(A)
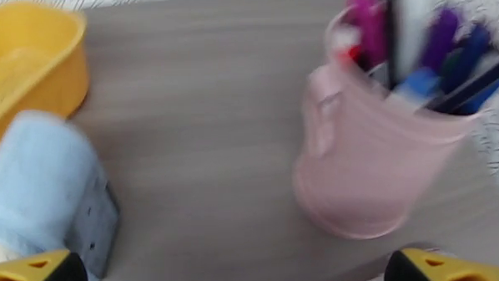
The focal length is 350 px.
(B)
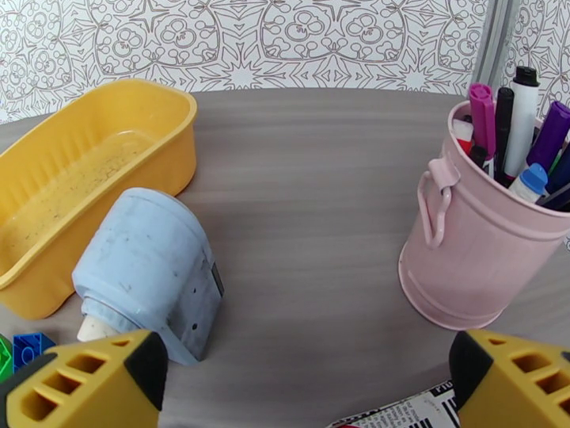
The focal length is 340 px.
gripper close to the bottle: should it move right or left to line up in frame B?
left
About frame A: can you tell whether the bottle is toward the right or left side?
left
